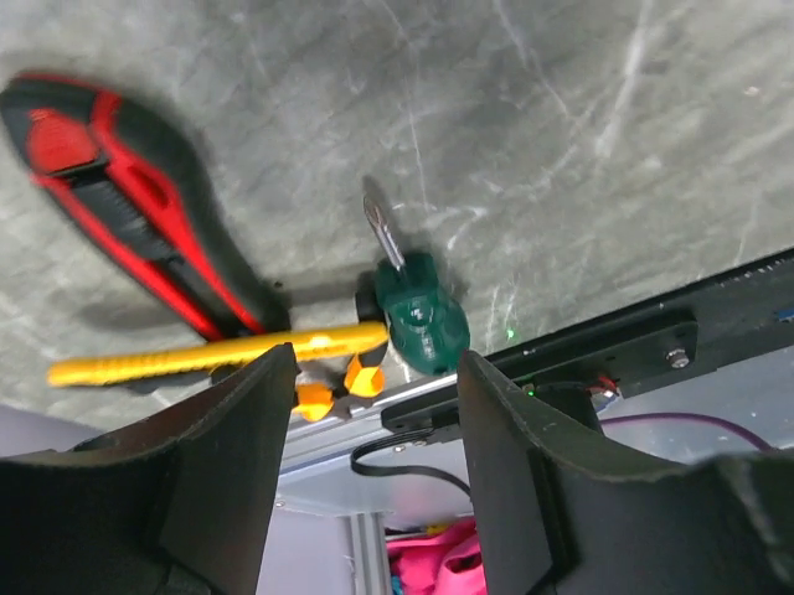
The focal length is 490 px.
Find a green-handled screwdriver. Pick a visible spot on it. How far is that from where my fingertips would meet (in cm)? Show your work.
Where the fingertips would meet: pixel (375, 358), depth ~ 14.9 cm
Green-handled screwdriver: pixel (428, 327), depth ~ 19.2 cm
Forward = object depth - fingertip depth = 19.2 - 14.9 = 4.3 cm
Right of the fingertips ~ 1.9 cm
Down from the fingertips ~ -0.7 cm
Straight-line distance = sqrt(forward**2 + right**2 + down**2) = sqrt(4.3**2 + 1.9**2 + (-0.7)**2) = 4.8 cm
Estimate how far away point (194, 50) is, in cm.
11.9
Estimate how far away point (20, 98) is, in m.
0.111
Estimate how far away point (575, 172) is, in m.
0.173
